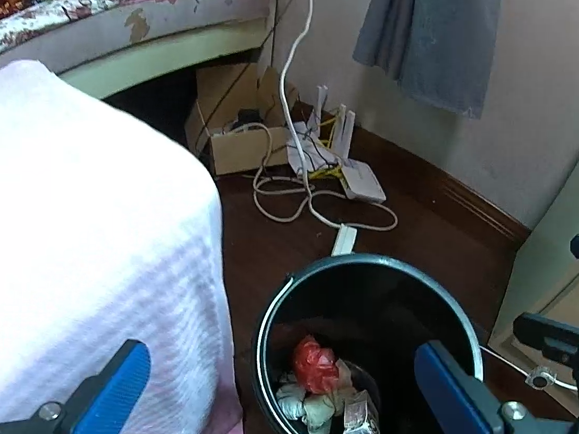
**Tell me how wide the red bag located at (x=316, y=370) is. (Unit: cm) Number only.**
6

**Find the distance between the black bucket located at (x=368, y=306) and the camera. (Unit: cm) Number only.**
42

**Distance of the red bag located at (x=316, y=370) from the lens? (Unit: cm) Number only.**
42

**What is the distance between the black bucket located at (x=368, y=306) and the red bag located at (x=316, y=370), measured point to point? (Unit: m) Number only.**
0.11

